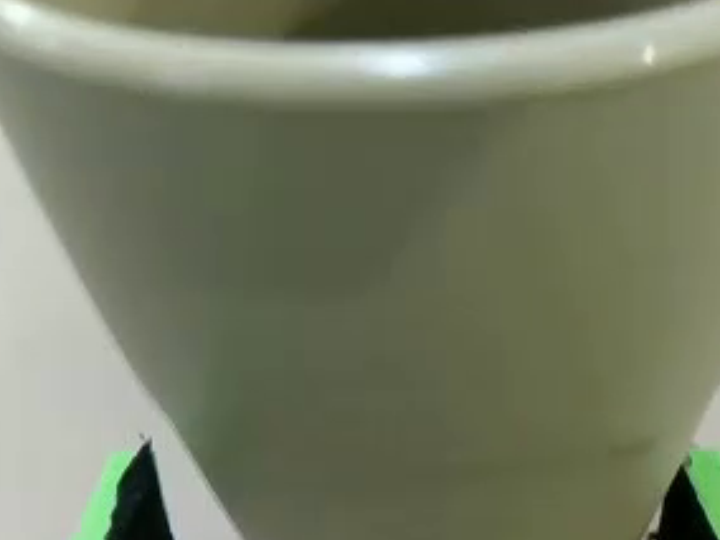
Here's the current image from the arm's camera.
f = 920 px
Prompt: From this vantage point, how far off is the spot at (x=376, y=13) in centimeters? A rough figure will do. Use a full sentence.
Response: From the lens, the spot at (x=376, y=13) is about 12 cm away.

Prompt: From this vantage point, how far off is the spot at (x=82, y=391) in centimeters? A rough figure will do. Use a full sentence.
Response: From the lens, the spot at (x=82, y=391) is about 23 cm away.

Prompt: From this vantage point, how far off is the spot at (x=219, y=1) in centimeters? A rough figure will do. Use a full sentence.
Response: From the lens, the spot at (x=219, y=1) is about 11 cm away.

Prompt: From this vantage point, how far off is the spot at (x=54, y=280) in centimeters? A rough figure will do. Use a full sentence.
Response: From the lens, the spot at (x=54, y=280) is about 26 cm away.

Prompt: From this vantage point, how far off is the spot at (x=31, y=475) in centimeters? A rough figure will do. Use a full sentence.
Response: From the lens, the spot at (x=31, y=475) is about 21 cm away.

